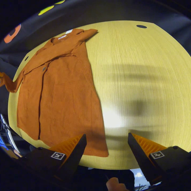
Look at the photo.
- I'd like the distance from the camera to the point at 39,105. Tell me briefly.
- About 249 millimetres from the camera.
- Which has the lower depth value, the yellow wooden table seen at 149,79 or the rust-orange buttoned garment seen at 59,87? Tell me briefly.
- Closer: the yellow wooden table
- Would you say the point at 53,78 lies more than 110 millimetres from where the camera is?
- yes
